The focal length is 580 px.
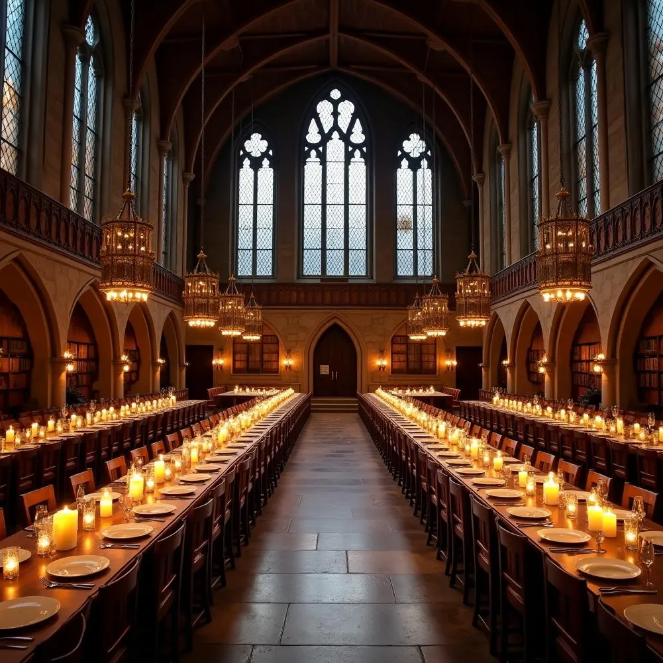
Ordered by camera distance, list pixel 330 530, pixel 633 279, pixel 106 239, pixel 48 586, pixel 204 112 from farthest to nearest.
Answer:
pixel 204 112
pixel 633 279
pixel 106 239
pixel 330 530
pixel 48 586

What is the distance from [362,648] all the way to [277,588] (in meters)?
1.36

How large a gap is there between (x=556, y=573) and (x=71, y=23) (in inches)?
627

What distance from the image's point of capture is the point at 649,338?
1355 cm

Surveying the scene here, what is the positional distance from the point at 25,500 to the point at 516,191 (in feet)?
62.9

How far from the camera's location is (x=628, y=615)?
107 inches

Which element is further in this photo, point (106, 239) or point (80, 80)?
point (80, 80)

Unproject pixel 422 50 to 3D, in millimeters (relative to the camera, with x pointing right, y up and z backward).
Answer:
(3598, 11163, -22907)

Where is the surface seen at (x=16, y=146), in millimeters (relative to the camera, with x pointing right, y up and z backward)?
(-6883, 4058, -12680)

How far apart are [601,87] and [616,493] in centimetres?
1049

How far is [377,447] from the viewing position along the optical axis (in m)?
13.9

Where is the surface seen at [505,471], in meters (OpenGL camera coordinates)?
(1.80, -1.45, -5.99)

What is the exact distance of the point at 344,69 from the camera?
2543cm

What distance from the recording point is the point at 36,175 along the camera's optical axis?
501 inches

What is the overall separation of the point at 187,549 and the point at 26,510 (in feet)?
4.59

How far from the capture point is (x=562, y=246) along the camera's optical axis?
8717 mm

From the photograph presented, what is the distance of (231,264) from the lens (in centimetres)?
2584

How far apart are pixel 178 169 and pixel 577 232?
1836cm

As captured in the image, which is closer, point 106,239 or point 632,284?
point 106,239

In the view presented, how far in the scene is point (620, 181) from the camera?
13588mm

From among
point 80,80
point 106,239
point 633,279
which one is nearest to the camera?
point 106,239

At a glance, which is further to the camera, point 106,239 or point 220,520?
point 106,239

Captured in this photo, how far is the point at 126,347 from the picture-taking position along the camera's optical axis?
68.5ft
